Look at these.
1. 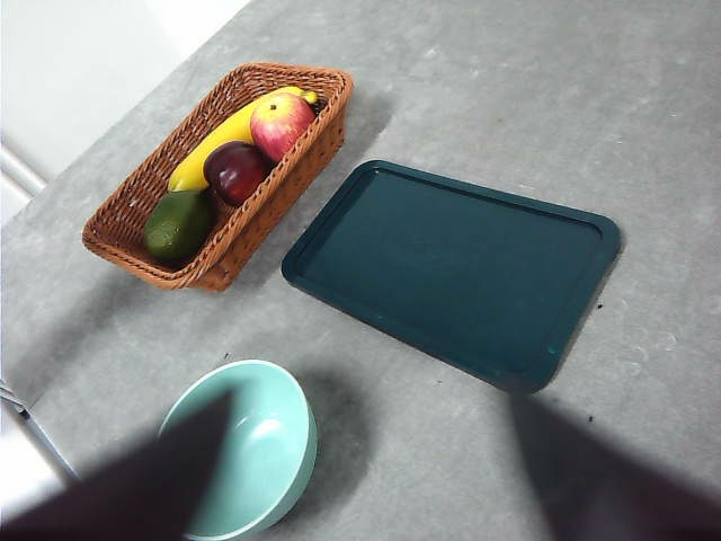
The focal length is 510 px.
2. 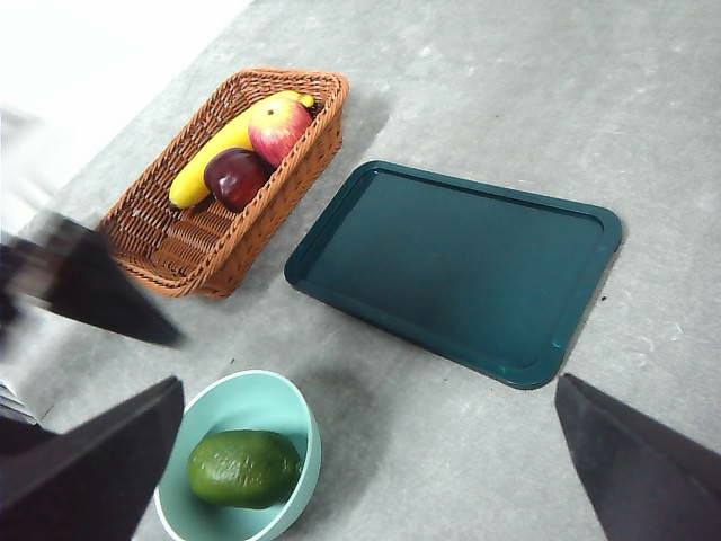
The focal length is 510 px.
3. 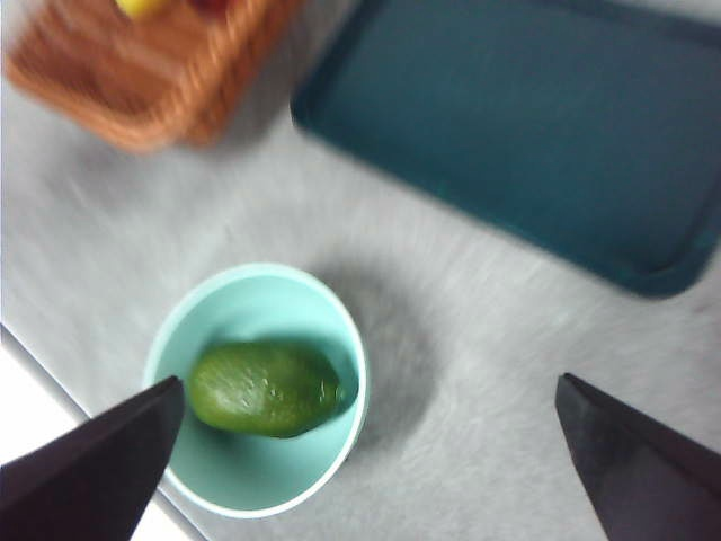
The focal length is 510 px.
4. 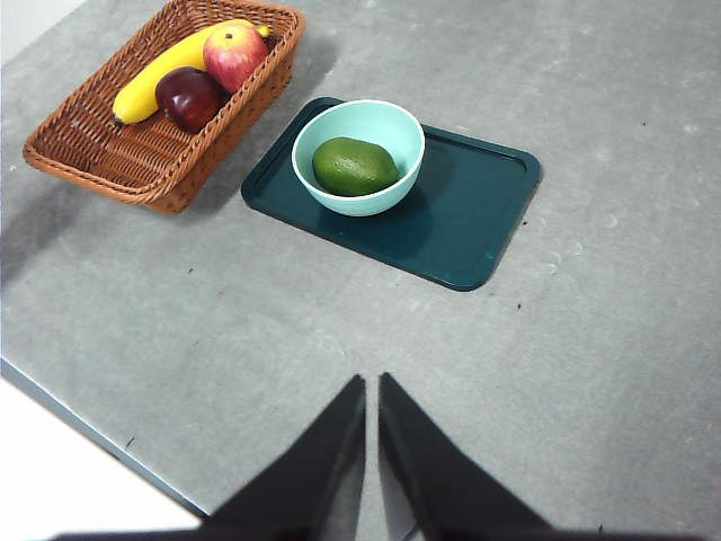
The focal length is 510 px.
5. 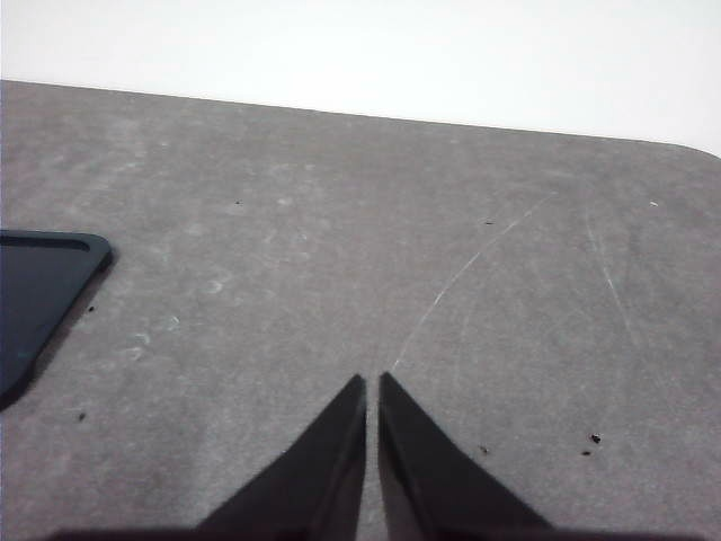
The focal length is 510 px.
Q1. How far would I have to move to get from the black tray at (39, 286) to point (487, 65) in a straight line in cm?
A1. Straight line: 55.9 centimeters.

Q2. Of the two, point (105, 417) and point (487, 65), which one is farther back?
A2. That would be point (487, 65).

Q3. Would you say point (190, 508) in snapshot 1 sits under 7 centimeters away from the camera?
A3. nope

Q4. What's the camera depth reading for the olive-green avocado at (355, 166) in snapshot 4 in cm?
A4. Somewhere near 45.3 centimeters.

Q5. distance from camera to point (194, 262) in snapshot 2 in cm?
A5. About 53.6 centimeters from the camera.

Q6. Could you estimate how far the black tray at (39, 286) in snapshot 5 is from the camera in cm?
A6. The depth is 31.4 centimeters.

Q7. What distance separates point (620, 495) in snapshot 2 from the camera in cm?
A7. Estimated at 9.6 centimeters.

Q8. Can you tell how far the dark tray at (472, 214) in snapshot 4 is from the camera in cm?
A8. Maybe 46.3 centimeters.

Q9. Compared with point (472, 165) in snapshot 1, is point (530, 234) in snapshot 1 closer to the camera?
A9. yep

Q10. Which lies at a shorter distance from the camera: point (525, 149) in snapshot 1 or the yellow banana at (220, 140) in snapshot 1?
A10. Point (525, 149) in snapshot 1 is in front.

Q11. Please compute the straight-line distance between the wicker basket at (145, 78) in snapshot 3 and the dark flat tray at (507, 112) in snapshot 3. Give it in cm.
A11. My estimate is 27.3 centimeters.

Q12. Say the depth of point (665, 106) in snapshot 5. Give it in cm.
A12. The depth is 68.2 centimeters.

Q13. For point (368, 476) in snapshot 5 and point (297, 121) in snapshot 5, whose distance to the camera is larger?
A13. That would be point (297, 121) in snapshot 5.

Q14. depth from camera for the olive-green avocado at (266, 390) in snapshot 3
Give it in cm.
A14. Roughly 24.9 centimeters from the viewpoint.

